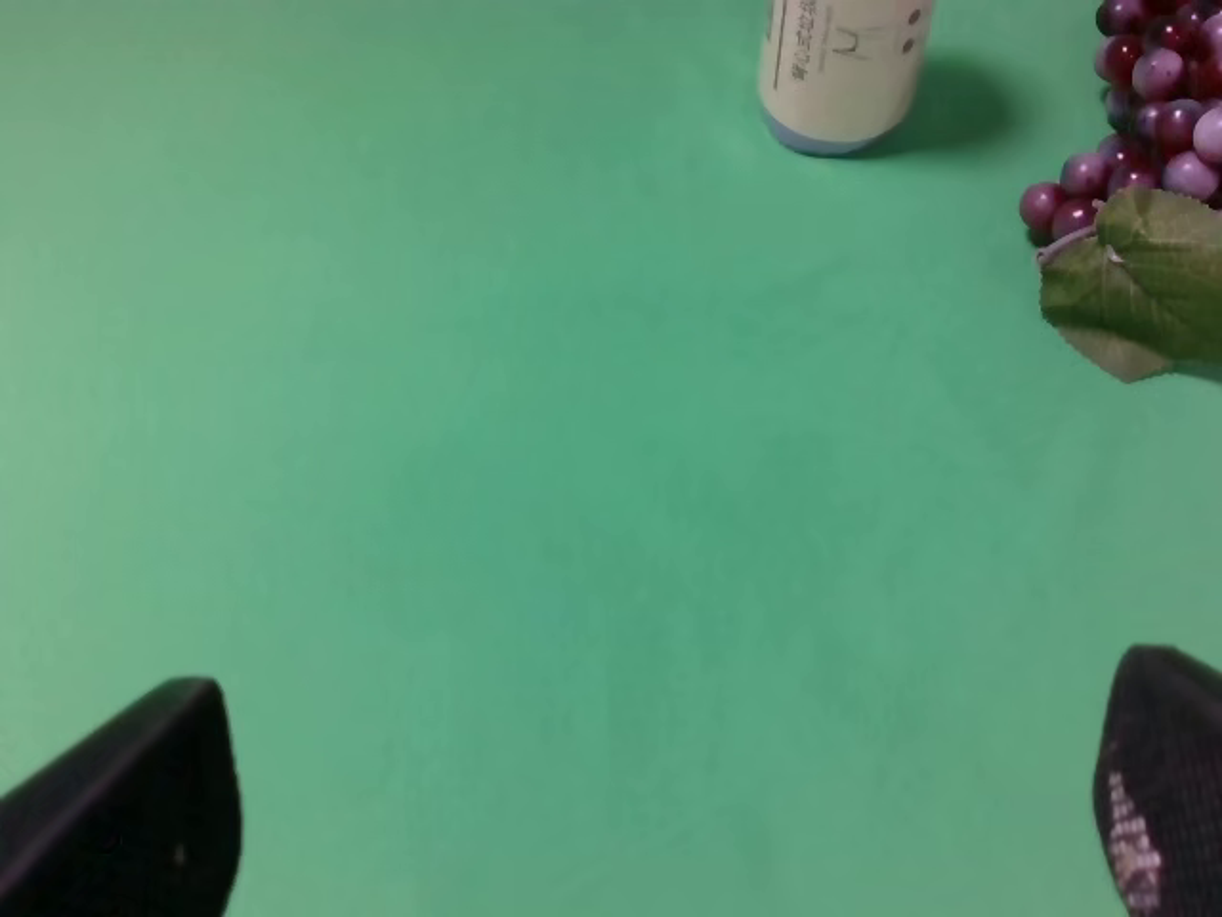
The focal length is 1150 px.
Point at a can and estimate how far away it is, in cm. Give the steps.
Position in the image: (841, 67)
Edges: (758, 77), (917, 77)
Apparent size = 917 - 758 = 159 px
Actual size ≈ 5.9 cm
Distance = focal length · actual size / apparent size = 1150 · 5.9 / 159 = 42.7 cm
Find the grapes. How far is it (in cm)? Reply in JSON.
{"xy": [1146, 180], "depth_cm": 39.0}
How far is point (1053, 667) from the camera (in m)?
0.35
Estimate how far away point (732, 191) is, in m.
0.45
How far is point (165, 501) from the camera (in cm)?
38.2
